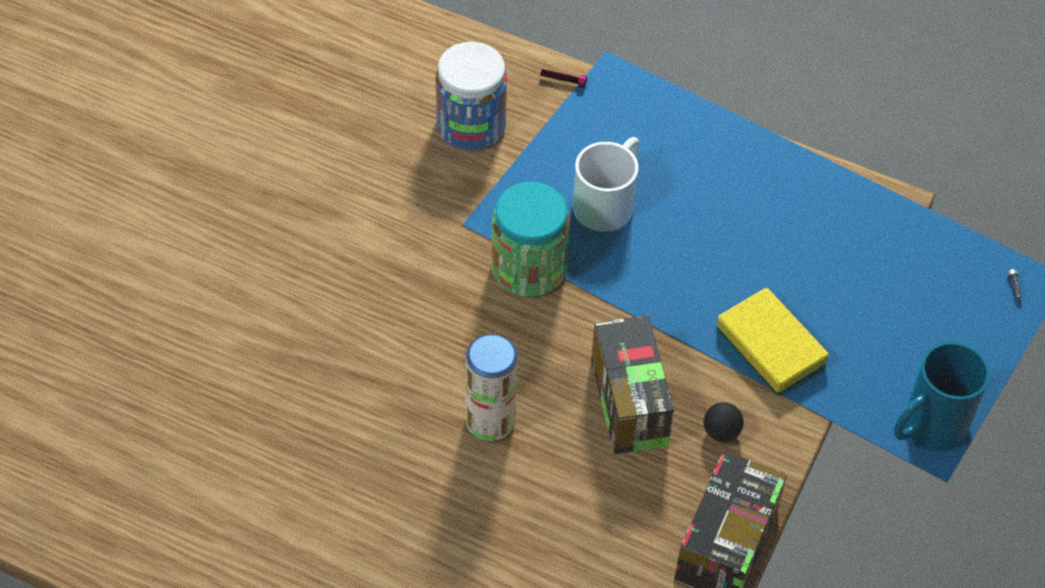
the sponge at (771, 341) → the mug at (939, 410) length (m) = 0.21
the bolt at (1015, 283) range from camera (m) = 2.25
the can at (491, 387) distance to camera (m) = 2.03
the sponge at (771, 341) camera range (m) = 2.18
